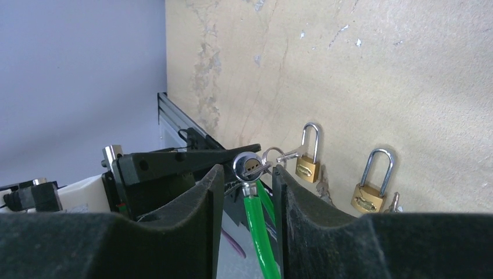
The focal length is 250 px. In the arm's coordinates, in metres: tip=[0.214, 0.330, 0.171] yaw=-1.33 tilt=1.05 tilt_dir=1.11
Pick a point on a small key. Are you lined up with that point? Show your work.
Small key: pixel (322, 186)
Going straight down, the gripper lands at: (382, 130)
Gap right in the picture ≈ -0.058 m
Gap up in the picture ≈ -0.081 m
Picture right, in the arm's axes = (cos(yaw), sin(yaw)) = (cos(-1.33), sin(-1.33)) = (0.238, -0.971)
Picture up, in the arm's axes = (-sin(yaw), cos(yaw)) = (0.971, 0.238)
Move = gap right × picture right + gap up × picture up = -0.058 × (0.238, -0.971) + (-0.081) × (0.971, 0.238) = (-0.092, 0.037) m
Target = tip + move = (0.214, 0.330) + (-0.092, 0.037) = (0.122, 0.367) m
Length of the move = √((-0.092)² + 0.037²) = 0.099 m
Lined up (within 0.02 m)? 0.099 ≥ 0.02, so no
